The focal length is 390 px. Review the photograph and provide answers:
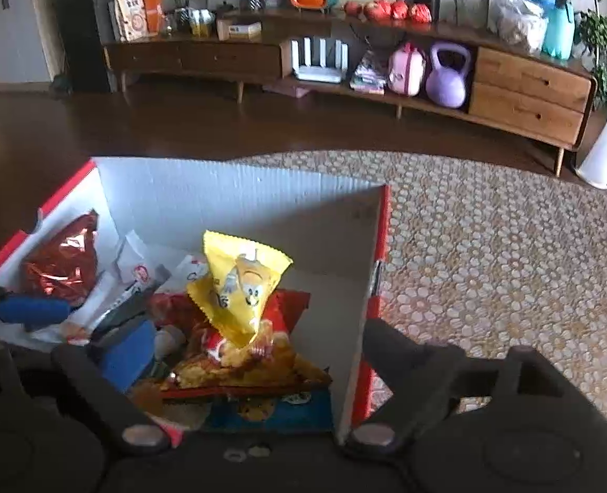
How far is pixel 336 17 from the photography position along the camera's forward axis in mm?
1458

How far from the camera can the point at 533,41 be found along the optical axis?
3.884 ft

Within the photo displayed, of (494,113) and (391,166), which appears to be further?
(494,113)

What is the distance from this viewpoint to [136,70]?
6.456 feet

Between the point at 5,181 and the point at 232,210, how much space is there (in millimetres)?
1817

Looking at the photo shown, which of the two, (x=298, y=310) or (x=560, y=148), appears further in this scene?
(x=560, y=148)

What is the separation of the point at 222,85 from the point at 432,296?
207.8cm

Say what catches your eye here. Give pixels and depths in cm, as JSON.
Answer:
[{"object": "yellow bag", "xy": [240, 287], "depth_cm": 21.0}, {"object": "patterned tablecloth", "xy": [504, 268], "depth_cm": 38.4}, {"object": "wooden sideboard", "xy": [374, 46], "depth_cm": 166.6}]

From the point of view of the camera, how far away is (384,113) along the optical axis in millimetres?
1796

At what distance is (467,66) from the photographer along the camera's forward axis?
1365mm

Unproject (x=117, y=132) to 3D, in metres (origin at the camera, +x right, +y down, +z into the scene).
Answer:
(-0.930, -0.577, 1.761)

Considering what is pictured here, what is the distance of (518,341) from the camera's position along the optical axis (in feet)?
1.04

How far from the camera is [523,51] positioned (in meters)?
1.22

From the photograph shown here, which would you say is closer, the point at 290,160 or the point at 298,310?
the point at 298,310

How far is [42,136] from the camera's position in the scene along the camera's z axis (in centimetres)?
180.9

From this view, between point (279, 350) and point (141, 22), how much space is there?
2.33 meters

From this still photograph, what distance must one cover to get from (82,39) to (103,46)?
0.21 metres

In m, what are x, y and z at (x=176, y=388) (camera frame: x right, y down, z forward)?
(-0.076, 0.088, 0.220)
